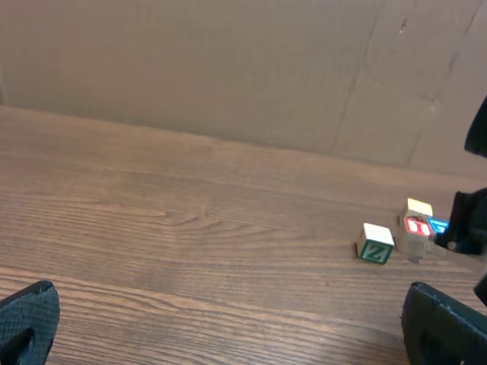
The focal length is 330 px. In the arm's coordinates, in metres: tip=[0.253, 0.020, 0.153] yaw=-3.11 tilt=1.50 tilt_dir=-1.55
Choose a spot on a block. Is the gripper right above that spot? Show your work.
Block: pixel (373, 243)
Spot straight below the gripper: below the picture
Error right in the picture ≈ 0.186 m
Error up in the picture ≈ 0.215 m
Picture right, in the arm's axes = (cos(yaw), sin(yaw)) = (cos(-3.11), sin(-3.11)) = (-1.000, -0.032)
Picture up, in the arm's axes = (-sin(yaw), cos(yaw)) = (0.032, -1.000)
Move = error right × picture right + error up × picture up = 0.186 × (-1.000, -0.032) + 0.215 × (0.032, -1.000) = (-0.179, -0.221) m
Goal = tip + move = (0.253, 0.020) + (-0.179, -0.221) = (0.074, -0.201) m
Length of the move = √((-0.179)² + (-0.221)²) = 0.284 m
Lined up (within 0.02 m)? 0.284 ≥ 0.02, so no
